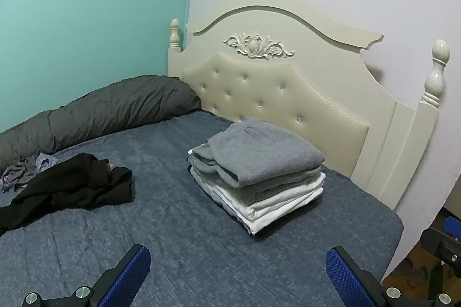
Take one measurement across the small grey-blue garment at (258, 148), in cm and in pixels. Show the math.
Real span ≈ 29.7 cm
Opposite edges: (192, 166), (301, 137)
Span in the image = √((301 - 192)² + (166 - 137)²) = 113 px
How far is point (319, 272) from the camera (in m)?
0.41
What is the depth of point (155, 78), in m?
1.01
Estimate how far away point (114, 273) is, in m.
0.08
